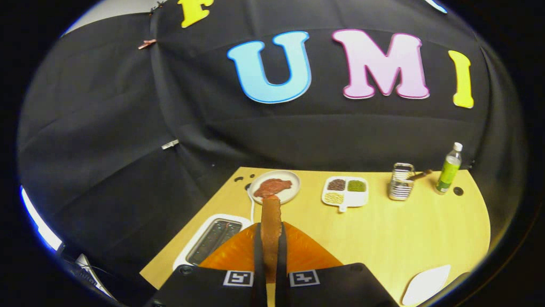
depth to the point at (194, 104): 80 centimeters
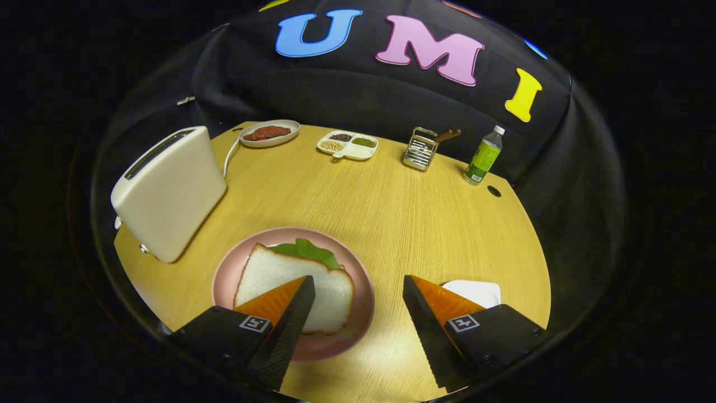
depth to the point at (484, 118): 47 centimeters
